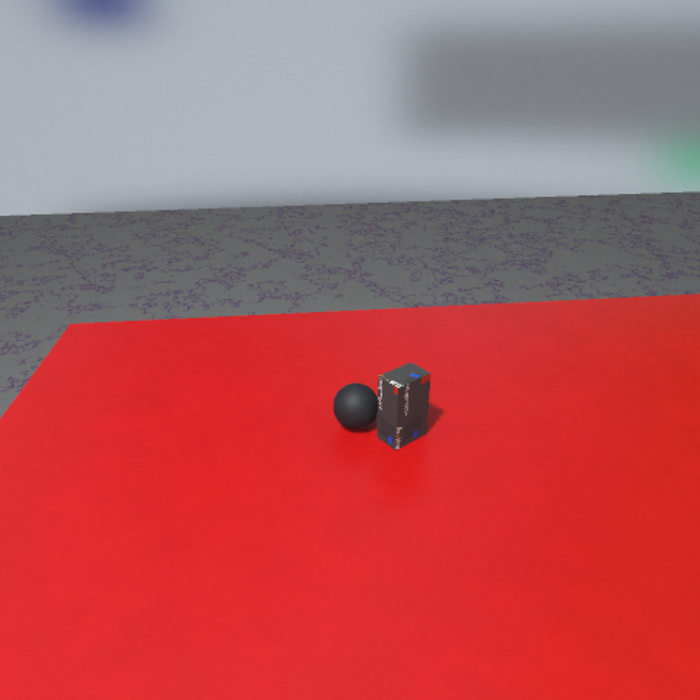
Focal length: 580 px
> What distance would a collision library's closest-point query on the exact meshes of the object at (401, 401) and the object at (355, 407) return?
0.7 centimetres
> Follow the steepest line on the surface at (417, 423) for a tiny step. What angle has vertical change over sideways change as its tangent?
90 degrees
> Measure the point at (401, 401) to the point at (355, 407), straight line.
6.1 centimetres
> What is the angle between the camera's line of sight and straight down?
62 degrees
